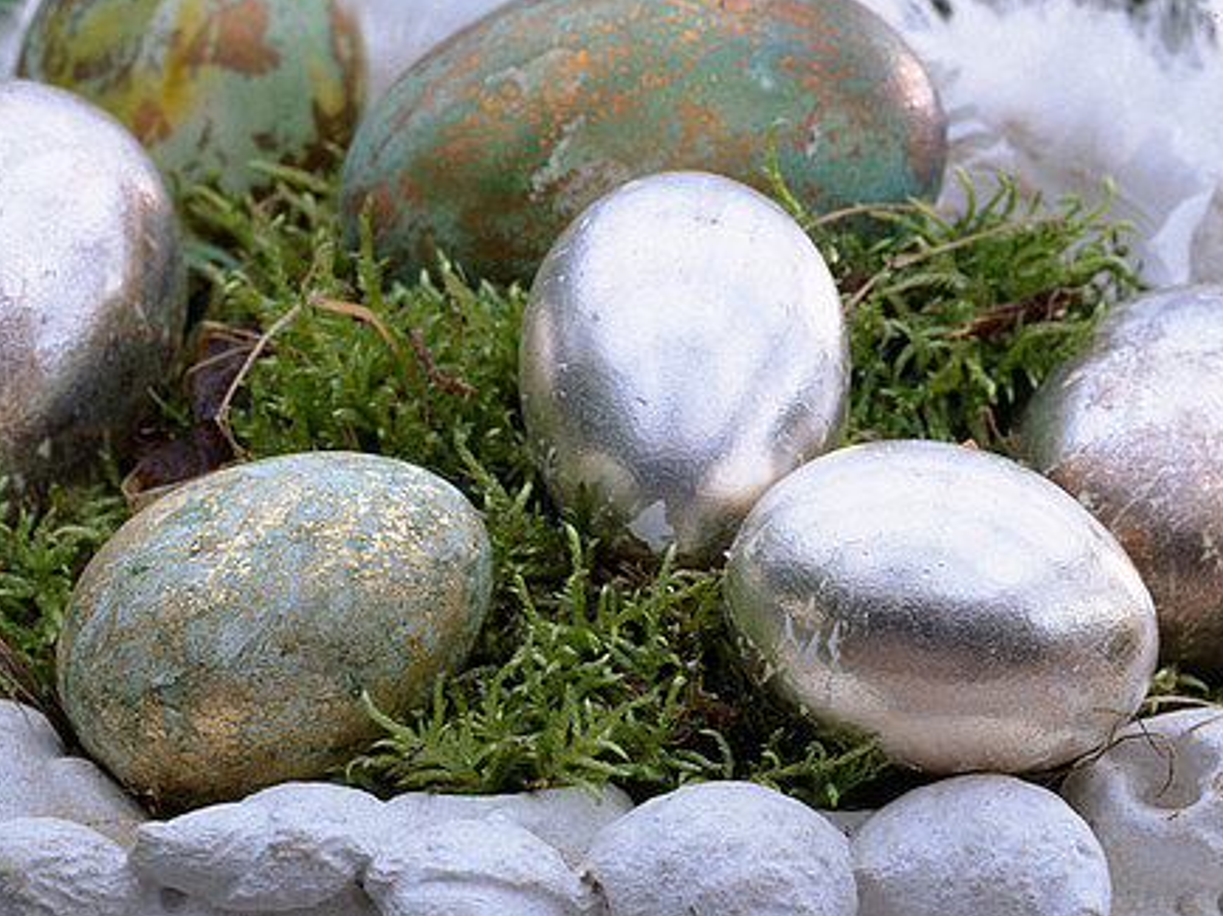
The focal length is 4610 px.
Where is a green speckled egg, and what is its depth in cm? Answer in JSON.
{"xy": [638, 111], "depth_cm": 75.3}
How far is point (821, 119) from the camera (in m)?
0.755
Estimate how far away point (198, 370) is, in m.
0.763
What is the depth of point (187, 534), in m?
0.683
